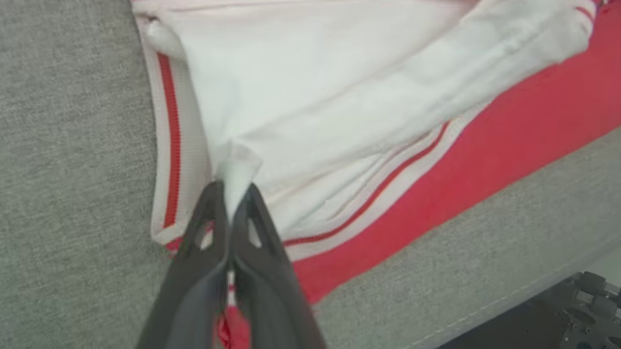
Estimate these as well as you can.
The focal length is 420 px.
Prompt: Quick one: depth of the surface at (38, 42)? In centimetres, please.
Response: 11.3

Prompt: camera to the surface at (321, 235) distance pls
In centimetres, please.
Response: 15.3

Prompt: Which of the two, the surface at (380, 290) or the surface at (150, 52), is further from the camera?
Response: surface at (380, 290)

